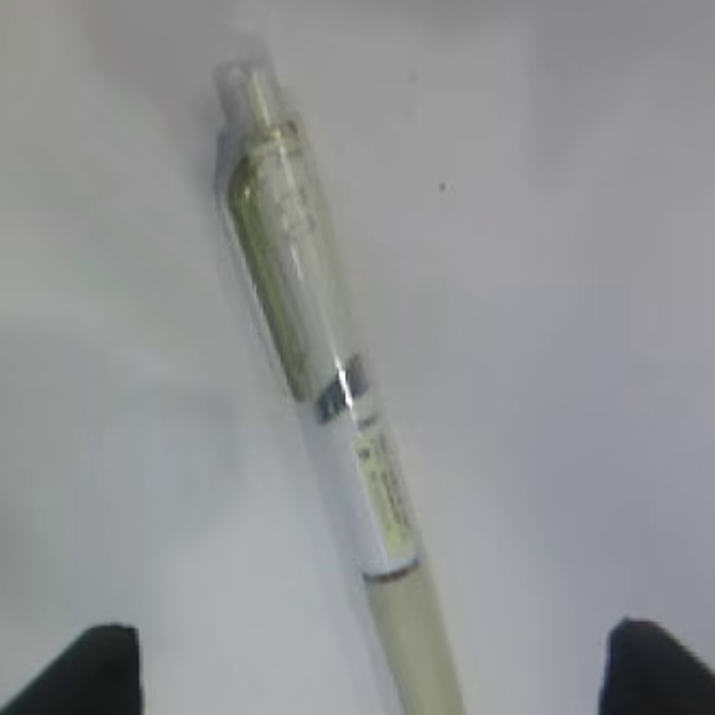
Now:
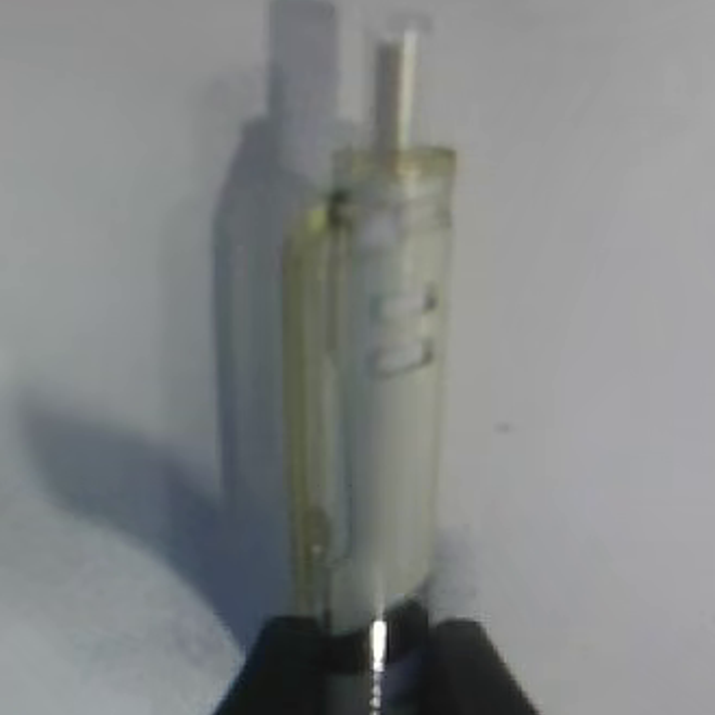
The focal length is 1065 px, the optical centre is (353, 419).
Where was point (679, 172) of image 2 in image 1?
[595, 60]
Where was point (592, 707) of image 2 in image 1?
[551, 418]
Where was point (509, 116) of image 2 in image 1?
[495, 23]
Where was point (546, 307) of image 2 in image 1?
[518, 139]
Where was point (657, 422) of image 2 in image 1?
[588, 219]
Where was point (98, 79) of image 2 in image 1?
out of view
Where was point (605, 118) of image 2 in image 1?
[550, 26]
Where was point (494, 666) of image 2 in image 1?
on the gripper
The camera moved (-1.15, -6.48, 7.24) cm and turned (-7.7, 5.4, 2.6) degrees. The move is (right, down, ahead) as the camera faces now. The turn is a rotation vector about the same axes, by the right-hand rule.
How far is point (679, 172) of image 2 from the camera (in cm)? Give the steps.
Same point in image 1: (595, 60)
Lens distortion: small
With the camera's turn undone = (595, 60) rotated by (7.7, -5.4, -2.6) degrees = (482, -109)
Parallax in y = -109 - 172 = -281 px
Pixels from centre = -109 - 419 = -528 px
Depth = (focal length * move down - pixels from centre * move ahead) / parallax = (1065 * (-6.48) - (-528) * 7.24) / (-281) = (-6901.2 - (-3822.72)) / (-281) = -3078.48 / (-281) = 11.0 cm
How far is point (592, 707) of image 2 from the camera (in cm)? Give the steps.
Same point in image 1: (551, 418)
Lens distortion: small
With the camera's turn undone = (551, 418) rotated by (7.7, -5.4, -2.6) degrees = (446, 268)
Parallax in y = 268 - 707 = -439 px
Pixels from centre = 268 - 419 = -151 px
Depth = (focal length * move down - pixels from centre * move ahead) / parallax = (1065 * (-6.48) - (-151) * 7.24) / (-439) = (-6901.2 - (-1093.24)) / (-439) = -5807.96 / (-439) = 13.2 cm
